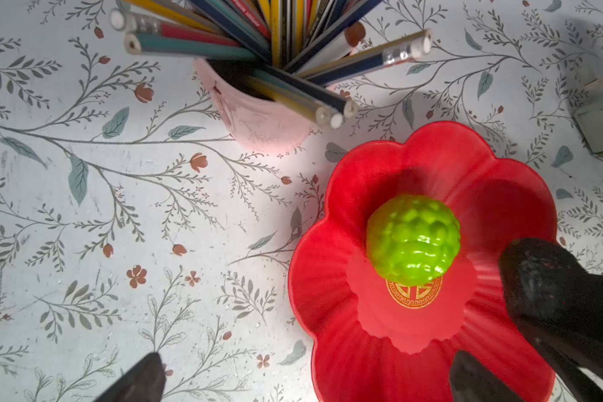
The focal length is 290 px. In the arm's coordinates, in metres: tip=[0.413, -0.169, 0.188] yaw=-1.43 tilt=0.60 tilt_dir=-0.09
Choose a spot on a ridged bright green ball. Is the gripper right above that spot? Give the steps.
Ridged bright green ball: pixel (412, 241)
Spot straight below the gripper: (272, 286)
Error right in the picture ≈ 0.096 m
Error up in the picture ≈ 0.039 m
Picture right, in the arm's axes = (cos(yaw), sin(yaw)) = (cos(-1.43), sin(-1.43)) = (0.140, -0.990)
Picture up, in the arm's axes = (-sin(yaw), cos(yaw)) = (0.990, 0.140)
Move = error right × picture right + error up × picture up = 0.096 × (0.140, -0.990) + 0.039 × (0.990, 0.140) = (0.052, -0.090) m
New position = tip + move = (0.413, -0.169) + (0.052, -0.090) = (0.465, -0.259) m
Distance to move = √(0.052² + (-0.090)²) = 0.104 m
Lined up (within 0.02 m)? 0.104 ≥ 0.02, so no
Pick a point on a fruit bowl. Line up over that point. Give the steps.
Fruit bowl: pixel (389, 332)
Spot straight below the gripper: (272, 286)
Error right in the picture ≈ 0.110 m
Error up in the picture ≈ -0.043 m
Picture right, in the arm's axes = (cos(yaw), sin(yaw)) = (cos(-1.43), sin(-1.43)) = (0.140, -0.990)
Picture up, in the arm's axes = (-sin(yaw), cos(yaw)) = (0.990, 0.140)
Move = error right × picture right + error up × picture up = 0.110 × (0.140, -0.990) + (-0.043) × (0.990, 0.140) = (-0.027, -0.115) m
New position = tip + move = (0.413, -0.169) + (-0.027, -0.115) = (0.386, -0.284) m
Distance to move = √((-0.027)² + (-0.115)²) = 0.118 m
Already lined up (within 0.02 m)? 0.118 ≥ 0.02, so no
